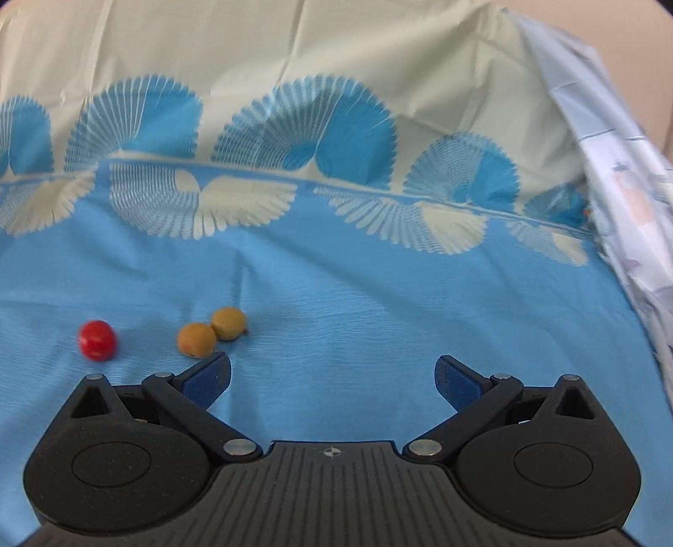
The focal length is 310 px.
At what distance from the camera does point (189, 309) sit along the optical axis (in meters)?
0.235

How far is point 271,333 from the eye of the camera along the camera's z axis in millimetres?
231

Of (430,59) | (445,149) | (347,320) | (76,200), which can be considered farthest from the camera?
(445,149)

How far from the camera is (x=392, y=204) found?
0.448 meters

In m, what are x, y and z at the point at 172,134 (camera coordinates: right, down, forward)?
(-0.220, -0.202, 0.357)

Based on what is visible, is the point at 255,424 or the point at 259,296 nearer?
the point at 255,424

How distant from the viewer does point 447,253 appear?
37.2 centimetres

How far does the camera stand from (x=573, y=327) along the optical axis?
0.299 metres

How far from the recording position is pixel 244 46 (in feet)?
1.154

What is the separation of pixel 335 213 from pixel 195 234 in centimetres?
17.3

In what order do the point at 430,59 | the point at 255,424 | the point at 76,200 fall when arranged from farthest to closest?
the point at 430,59
the point at 76,200
the point at 255,424

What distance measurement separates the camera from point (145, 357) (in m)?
0.192

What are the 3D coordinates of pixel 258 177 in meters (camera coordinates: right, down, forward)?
(-0.103, -0.144, 0.411)

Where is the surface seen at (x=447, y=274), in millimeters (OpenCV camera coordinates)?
(127, -9, 336)

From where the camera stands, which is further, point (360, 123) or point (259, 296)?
point (360, 123)

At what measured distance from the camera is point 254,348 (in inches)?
8.61

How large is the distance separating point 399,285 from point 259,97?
0.303 m

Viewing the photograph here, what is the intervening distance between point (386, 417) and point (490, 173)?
0.515m

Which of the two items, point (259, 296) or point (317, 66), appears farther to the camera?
point (317, 66)

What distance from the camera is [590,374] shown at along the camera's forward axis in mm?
239

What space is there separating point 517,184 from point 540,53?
29.7 centimetres

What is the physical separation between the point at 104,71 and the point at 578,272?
0.839m

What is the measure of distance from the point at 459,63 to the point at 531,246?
0.332 metres
